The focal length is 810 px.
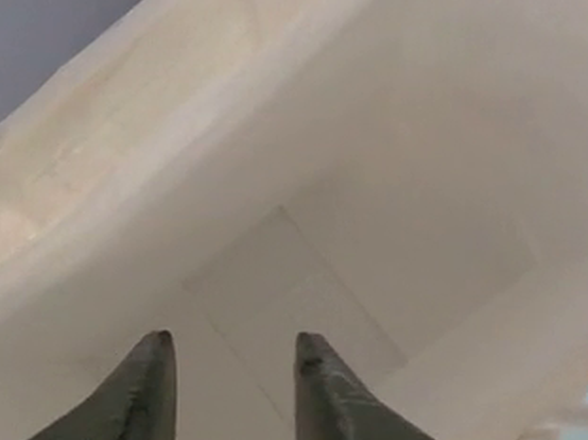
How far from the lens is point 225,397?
419 mm

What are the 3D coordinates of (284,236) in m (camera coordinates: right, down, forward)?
(-0.006, 0.009, 0.431)

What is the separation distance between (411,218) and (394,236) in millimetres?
13

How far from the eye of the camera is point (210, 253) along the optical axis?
1.402ft

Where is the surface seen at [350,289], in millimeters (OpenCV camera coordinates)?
(29, 37, 424)

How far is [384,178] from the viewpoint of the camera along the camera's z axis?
0.432m

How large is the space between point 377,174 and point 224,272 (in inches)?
3.77

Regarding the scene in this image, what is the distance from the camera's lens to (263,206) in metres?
0.423

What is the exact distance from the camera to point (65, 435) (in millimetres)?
93

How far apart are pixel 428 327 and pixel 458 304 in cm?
1.9

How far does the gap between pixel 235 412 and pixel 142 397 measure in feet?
1.052

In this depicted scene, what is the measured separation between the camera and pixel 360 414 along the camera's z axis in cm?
10.2

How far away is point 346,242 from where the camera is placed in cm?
42.8

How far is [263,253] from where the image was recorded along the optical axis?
43.0cm
